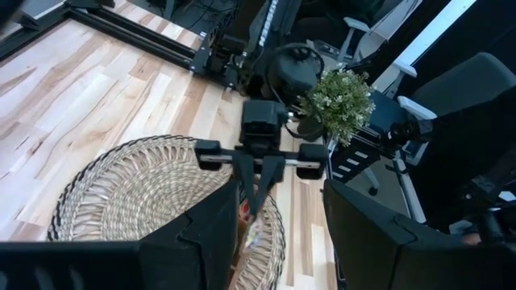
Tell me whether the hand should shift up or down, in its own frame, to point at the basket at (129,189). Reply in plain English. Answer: In the gripper's frame, the vertical direction toward the basket at (129,189) is down.
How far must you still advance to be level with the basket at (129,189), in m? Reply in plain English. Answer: The basket at (129,189) lies ahead of the gripper tips, along the gripper axis, by 0.291 m.
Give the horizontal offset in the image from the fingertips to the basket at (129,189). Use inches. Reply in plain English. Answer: The horizontal offset in the image from the tool tip to the basket at (129,189) is 9.1 in to the left.
